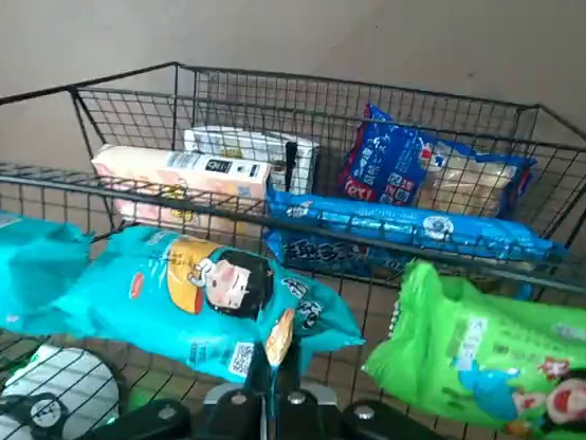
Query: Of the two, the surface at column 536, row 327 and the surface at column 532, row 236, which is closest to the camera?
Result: Pretty sure it's the surface at column 536, row 327.
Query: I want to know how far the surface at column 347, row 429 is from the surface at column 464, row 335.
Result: About 5.5 cm apart.
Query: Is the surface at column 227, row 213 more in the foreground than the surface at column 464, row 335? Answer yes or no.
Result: No.
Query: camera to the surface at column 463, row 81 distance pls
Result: Around 46.2 cm.
